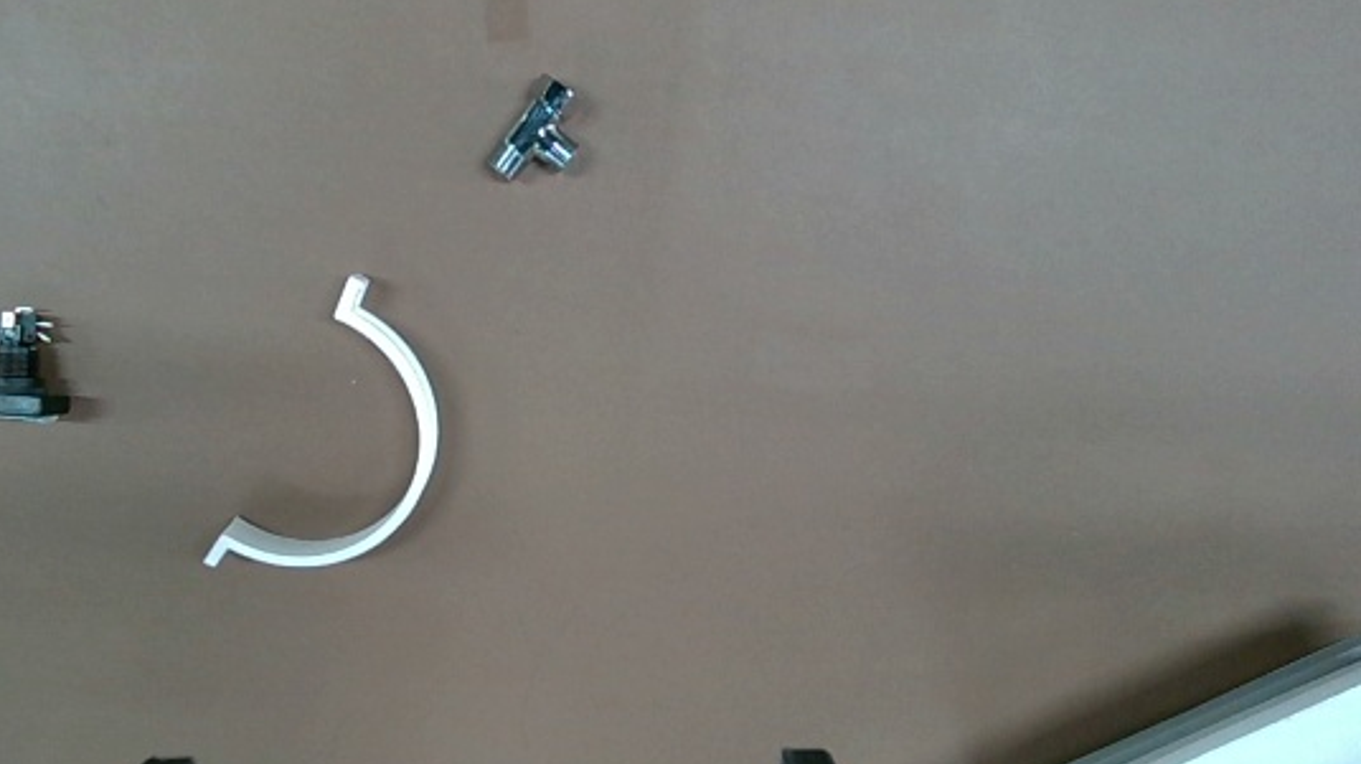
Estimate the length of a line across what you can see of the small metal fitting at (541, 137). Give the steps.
Actual size ~ 3.6 cm
Endpoints: (519, 122), (573, 159)
Size in the image = sqrt((573 - 519)**2 + (159 - 122)**2) = 65 px
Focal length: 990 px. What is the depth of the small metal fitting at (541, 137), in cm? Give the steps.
Distance = focal length * actual size / size in the image = 990 * 3.6 / 65 = 54.8 cm
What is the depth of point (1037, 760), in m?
0.623
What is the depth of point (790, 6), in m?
0.533
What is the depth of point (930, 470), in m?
0.586
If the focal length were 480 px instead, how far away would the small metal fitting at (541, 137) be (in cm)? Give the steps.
Distance = focal length * actual size / size in the image = 480 * 3.6 / 65 = 26.6 cm
